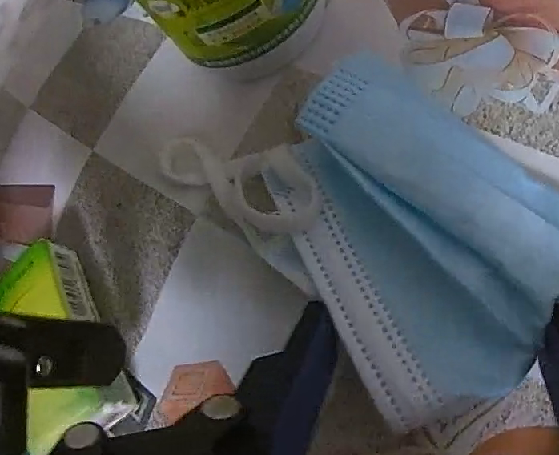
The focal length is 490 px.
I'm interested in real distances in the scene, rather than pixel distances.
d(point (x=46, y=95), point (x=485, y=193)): 21 cm
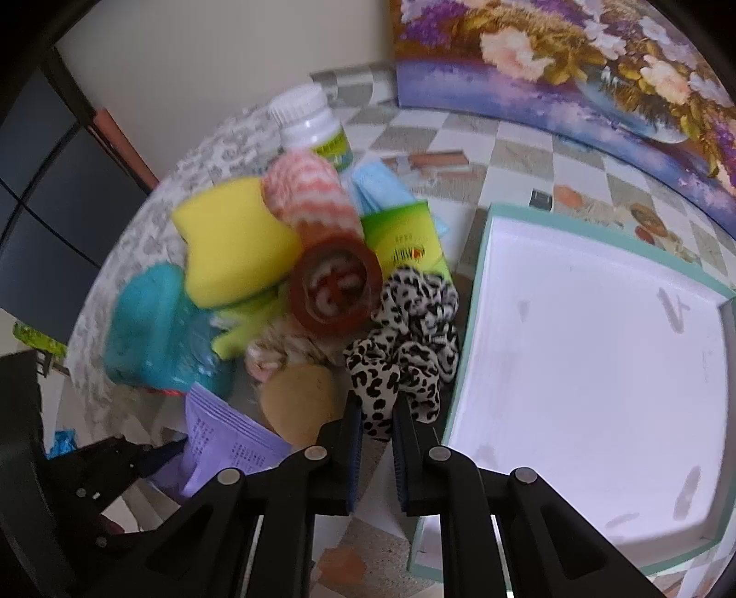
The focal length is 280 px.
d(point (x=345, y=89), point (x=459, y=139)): 25 cm
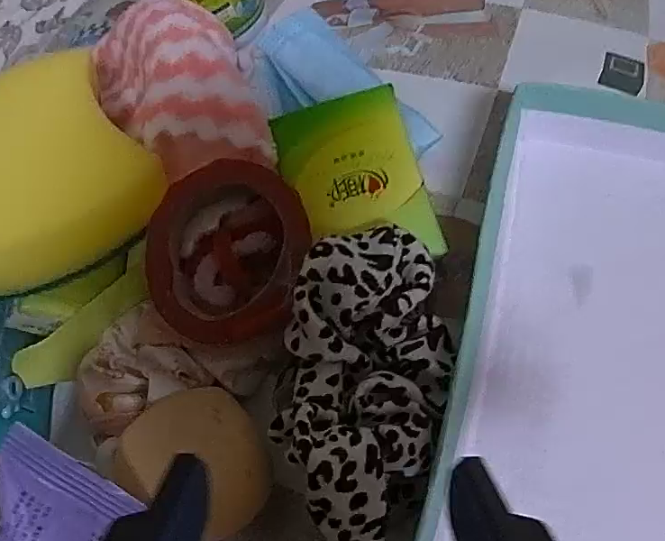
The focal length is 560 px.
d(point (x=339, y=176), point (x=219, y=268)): 5 cm
